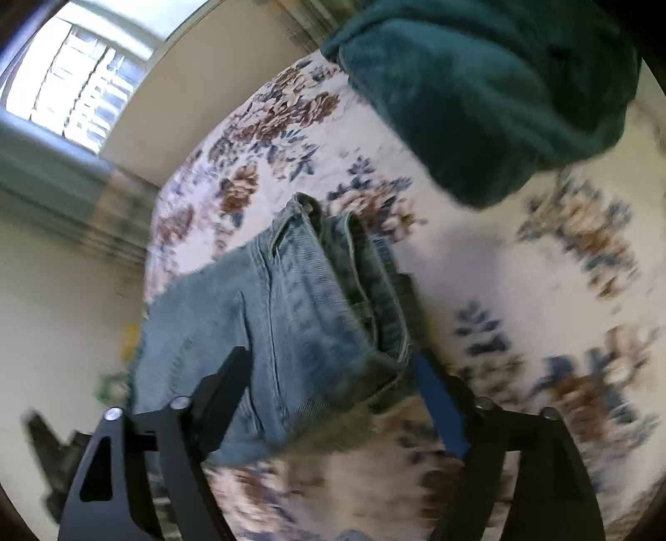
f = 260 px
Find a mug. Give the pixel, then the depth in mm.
can't see any mug
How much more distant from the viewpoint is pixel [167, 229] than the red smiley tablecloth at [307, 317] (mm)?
can't see any red smiley tablecloth
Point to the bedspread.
[520, 291]
